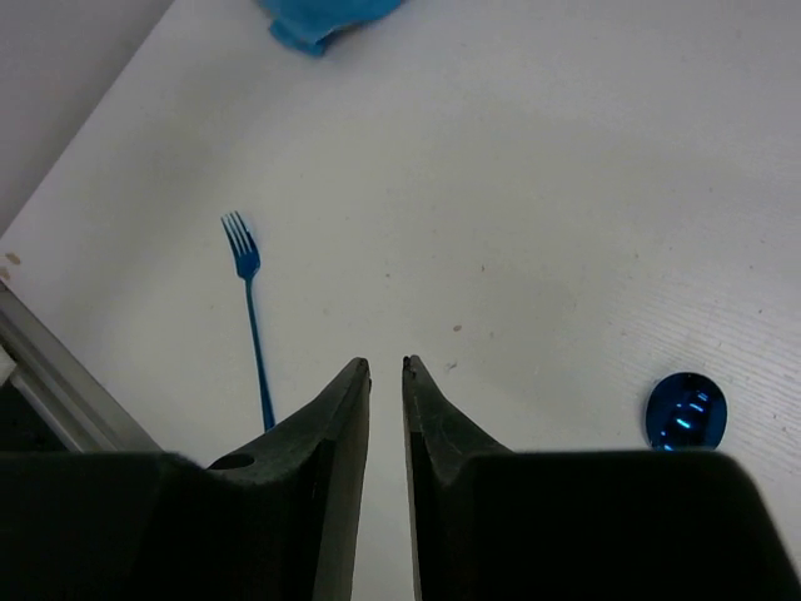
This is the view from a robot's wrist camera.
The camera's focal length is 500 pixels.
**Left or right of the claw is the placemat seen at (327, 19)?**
left

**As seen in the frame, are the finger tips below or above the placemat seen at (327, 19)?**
below

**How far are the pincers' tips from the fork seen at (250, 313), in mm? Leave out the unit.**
287

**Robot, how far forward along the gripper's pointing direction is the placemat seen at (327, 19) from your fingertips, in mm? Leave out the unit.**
423

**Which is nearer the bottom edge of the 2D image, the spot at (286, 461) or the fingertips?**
the spot at (286, 461)

